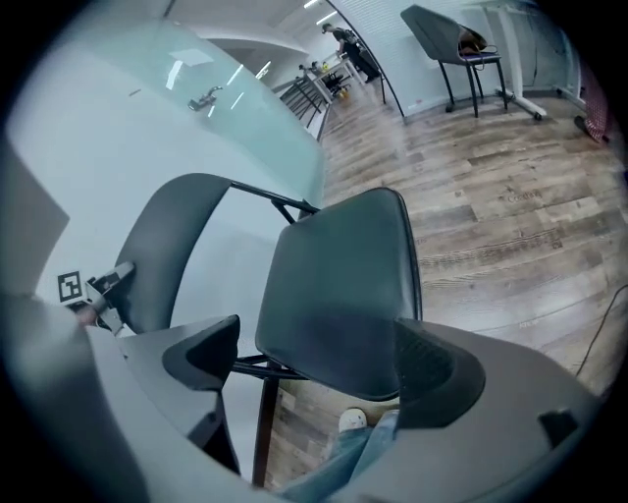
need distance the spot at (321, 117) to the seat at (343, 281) The segment joining the spot at (321, 117) and the seat at (343, 281) has a length of 335cm.
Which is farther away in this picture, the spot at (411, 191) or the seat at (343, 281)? Out of the spot at (411, 191) and the seat at (343, 281), the one further from the camera is the spot at (411, 191).
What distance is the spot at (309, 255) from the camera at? The estimated depth of the spot at (309, 255) from the camera is 37cm.
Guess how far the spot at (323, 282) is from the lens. From the viewpoint of this photo, the spot at (323, 282) is 30cm away.
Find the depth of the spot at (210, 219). The depth of the spot at (210, 219) is 59cm.
